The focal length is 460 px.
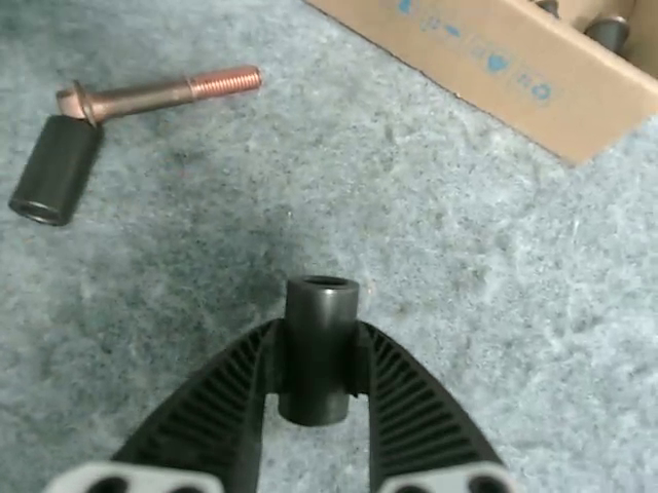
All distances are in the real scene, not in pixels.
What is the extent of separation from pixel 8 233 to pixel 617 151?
25.6 cm

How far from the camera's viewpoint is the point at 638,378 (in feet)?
0.60

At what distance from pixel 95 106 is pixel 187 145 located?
0.03 m

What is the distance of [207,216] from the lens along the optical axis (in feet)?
0.55

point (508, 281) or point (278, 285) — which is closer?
point (278, 285)

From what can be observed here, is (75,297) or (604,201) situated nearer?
(75,297)

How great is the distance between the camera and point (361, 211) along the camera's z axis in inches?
7.17

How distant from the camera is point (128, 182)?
0.17 meters

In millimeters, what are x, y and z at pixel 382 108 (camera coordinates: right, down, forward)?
(18, -60, 202)

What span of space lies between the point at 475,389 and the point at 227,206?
112 millimetres

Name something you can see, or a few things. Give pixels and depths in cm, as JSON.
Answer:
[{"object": "sleeve", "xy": [322, 305], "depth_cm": 11.6}]

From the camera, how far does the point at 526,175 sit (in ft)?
0.68

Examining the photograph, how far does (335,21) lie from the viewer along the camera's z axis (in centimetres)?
21.3

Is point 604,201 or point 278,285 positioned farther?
point 604,201

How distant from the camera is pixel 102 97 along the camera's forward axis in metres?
0.16

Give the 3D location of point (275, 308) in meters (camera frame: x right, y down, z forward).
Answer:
(-0.023, 0.022, 0.162)

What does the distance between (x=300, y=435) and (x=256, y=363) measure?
5.9cm

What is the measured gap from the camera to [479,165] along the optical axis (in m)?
0.20
